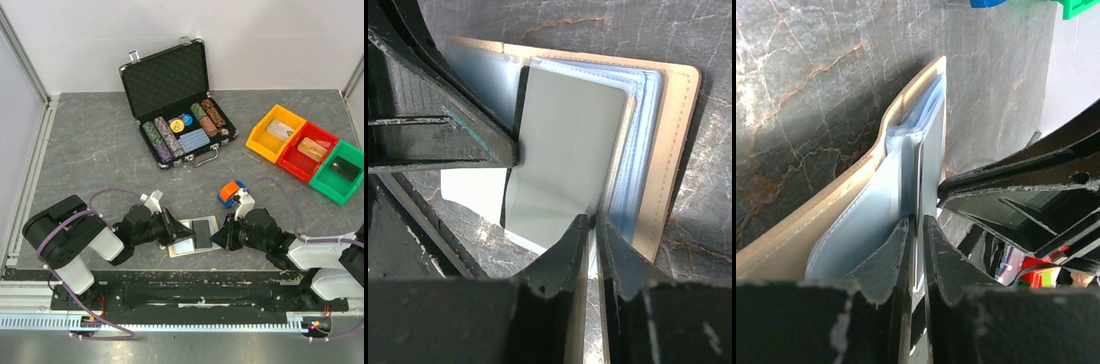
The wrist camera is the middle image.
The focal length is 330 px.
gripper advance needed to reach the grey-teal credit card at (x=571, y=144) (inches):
1.2
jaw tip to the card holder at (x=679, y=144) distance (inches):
2.0
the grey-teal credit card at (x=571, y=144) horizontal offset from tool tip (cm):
left: 1.0
